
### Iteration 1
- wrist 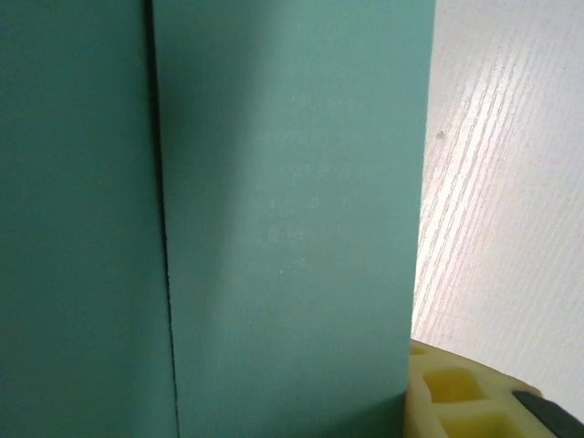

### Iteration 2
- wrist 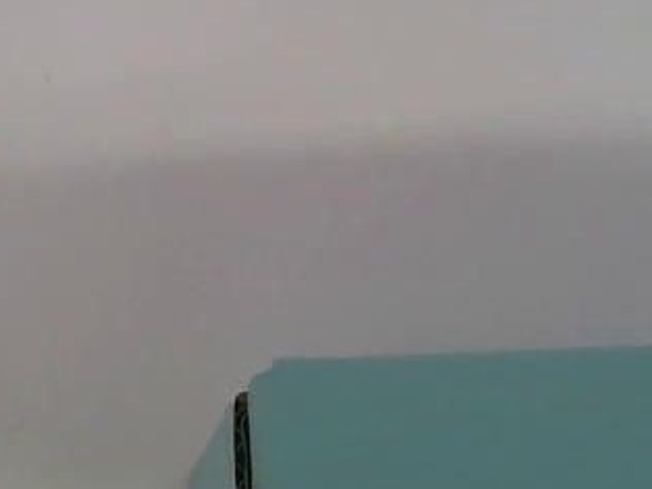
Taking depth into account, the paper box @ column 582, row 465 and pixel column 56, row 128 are 15.4 cm apart.
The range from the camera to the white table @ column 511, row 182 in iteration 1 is 15.9 cm.
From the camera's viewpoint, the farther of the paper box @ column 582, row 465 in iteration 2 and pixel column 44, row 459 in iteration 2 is pixel column 44, row 459 in iteration 2.
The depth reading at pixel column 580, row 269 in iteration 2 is 21.5 cm.
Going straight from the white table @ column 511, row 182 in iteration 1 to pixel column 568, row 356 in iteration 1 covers 9.4 cm.
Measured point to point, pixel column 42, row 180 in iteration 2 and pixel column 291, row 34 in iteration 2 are 7.7 cm apart.
